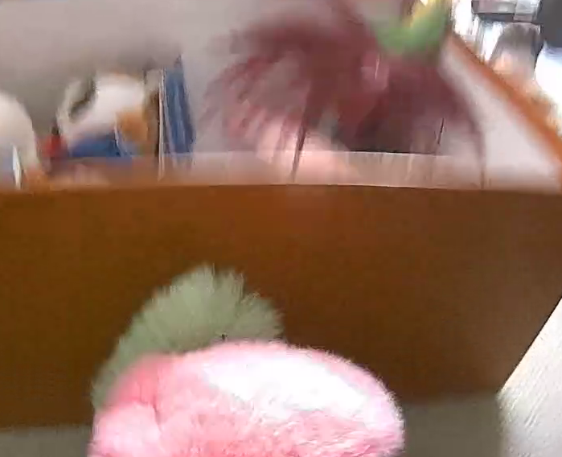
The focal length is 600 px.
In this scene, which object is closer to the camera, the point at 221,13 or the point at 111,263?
the point at 111,263

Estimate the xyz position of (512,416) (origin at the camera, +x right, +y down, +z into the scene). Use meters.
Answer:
(0.110, 0.085, 0.257)

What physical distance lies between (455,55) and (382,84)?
0.04 m

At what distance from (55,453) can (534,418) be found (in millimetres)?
217

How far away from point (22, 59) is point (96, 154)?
9.6 cm

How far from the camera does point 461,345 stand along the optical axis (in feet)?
0.78

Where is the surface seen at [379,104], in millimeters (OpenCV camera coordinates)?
(51, -66, 308)

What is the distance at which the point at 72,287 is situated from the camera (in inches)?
7.04

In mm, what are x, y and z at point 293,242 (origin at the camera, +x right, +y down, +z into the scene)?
(4, 4, 186)

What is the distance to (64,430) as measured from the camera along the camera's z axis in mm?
222

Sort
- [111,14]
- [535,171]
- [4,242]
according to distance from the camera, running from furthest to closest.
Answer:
1. [111,14]
2. [535,171]
3. [4,242]

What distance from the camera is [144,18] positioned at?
32.5 centimetres

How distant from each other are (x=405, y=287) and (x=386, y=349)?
3.4 cm

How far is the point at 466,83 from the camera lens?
0.29 metres

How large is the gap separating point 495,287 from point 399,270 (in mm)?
44

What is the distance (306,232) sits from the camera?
0.603ft

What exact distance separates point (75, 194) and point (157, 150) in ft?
0.48

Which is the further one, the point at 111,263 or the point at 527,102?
the point at 527,102

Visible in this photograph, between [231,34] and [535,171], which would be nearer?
[535,171]

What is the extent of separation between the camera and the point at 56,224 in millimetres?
163

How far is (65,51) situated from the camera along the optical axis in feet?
1.06

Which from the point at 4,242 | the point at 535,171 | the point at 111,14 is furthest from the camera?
the point at 111,14

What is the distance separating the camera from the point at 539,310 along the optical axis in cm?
23.2
